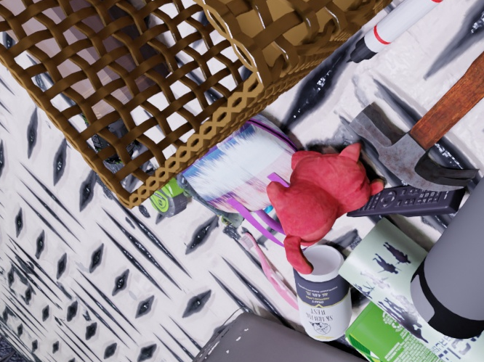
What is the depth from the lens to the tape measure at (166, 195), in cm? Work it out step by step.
Opposite edges: (156, 211), (183, 189)
Real size across the line of sight ≈ 4.8 cm
Apparent size = √((183 − 156)² + (211 − 189)²) = 35 px
Focal length ≈ 670 px
Distance from the camera = focal length × real size ÷ apparent size = 670 × 4.8 ÷ 35 = 91.9 cm
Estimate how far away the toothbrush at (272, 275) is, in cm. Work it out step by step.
Opposite edges: (242, 234), (298, 308)
Real size across the line of sight ≈ 12.6 cm
Apparent size = √((298 − 242)² + (308 − 234)²) = 93 px
Distance from the camera = focal length × real size ÷ apparent size = 670 × 12.6 ÷ 93 = 90.8 cm
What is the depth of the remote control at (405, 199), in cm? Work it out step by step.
Opposite edges: (348, 213), (455, 212)
Real size across the line of sight ≈ 10.4 cm
Apparent size = √((455 − 348)² + (213 − 212)²) = 107 px
Distance from the camera = focal length × real size ÷ apparent size = 670 × 10.4 ÷ 107 = 65.1 cm
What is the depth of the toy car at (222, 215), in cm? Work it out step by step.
Opposite edges: (176, 179), (239, 224)
Real size across the line of sight ≈ 9.8 cm
Apparent size = √((239 − 176)² + (224 − 179)²) = 77 px
Distance from the camera = focal length × real size ÷ apparent size = 670 × 9.8 ÷ 77 = 85.3 cm
